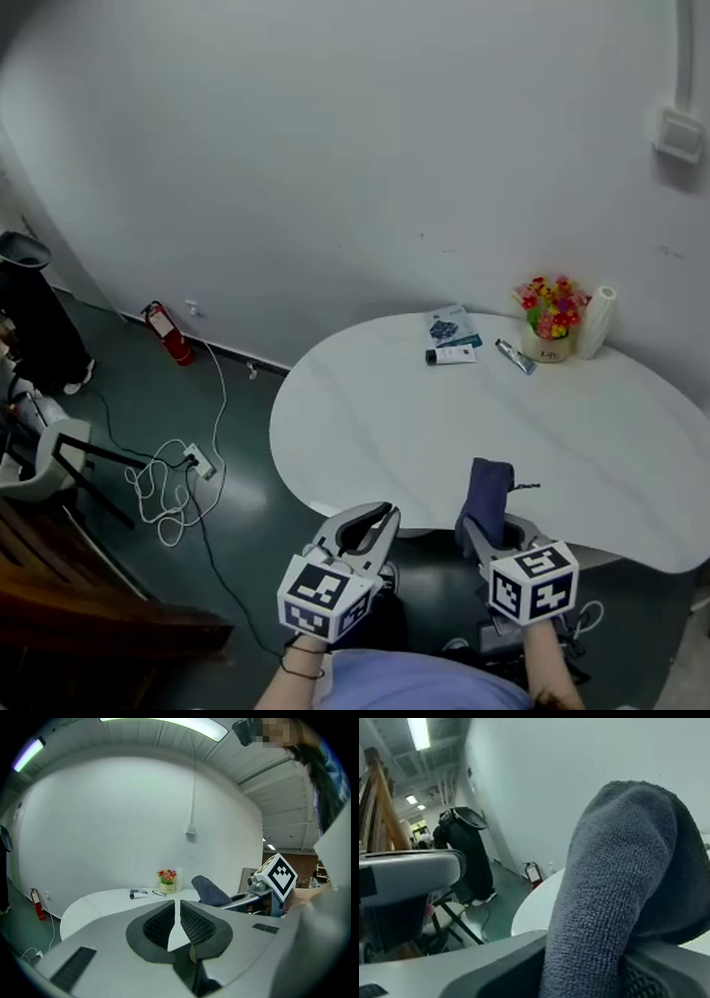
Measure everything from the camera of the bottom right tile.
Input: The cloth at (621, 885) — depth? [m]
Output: 0.077 m from the camera.
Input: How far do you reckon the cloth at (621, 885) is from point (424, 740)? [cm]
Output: Close to 317.7 cm.
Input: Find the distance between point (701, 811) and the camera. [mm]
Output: Around 498 mm.
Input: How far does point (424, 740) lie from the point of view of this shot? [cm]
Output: Point (424, 740) sits about 240.7 cm away.
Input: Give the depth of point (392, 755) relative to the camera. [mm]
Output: It's about 2850 mm away.
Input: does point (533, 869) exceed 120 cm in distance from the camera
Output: Yes
